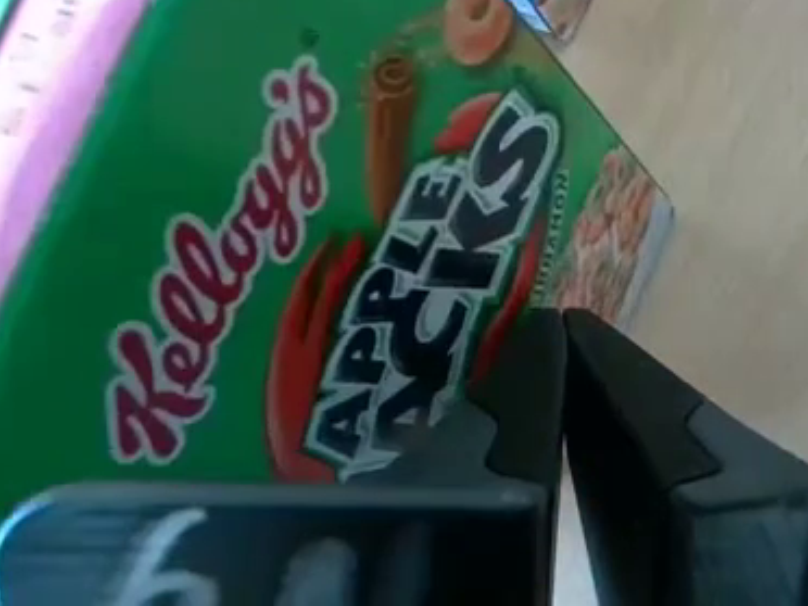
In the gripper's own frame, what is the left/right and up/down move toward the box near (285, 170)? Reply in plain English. That's 1.2 inches left and 1.5 inches up.
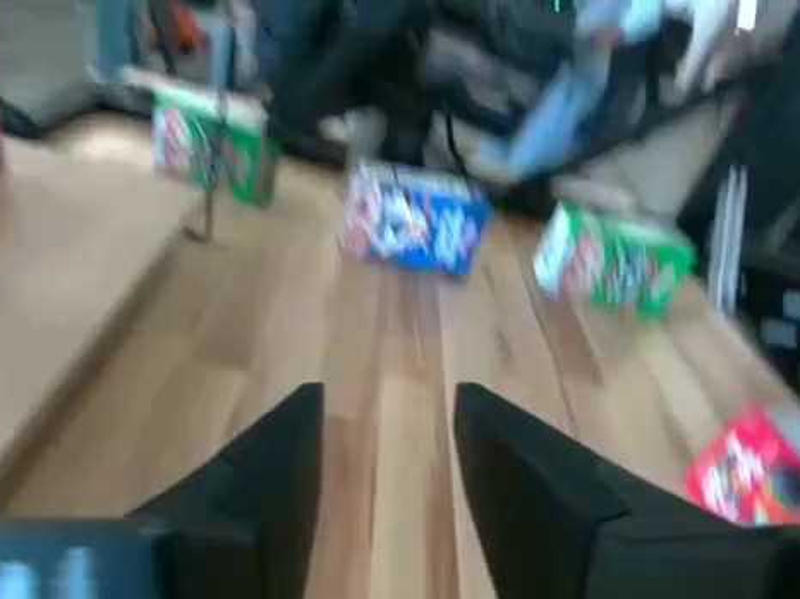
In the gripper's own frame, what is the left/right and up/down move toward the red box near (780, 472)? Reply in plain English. That's 8.5 inches right and 4.8 inches down.
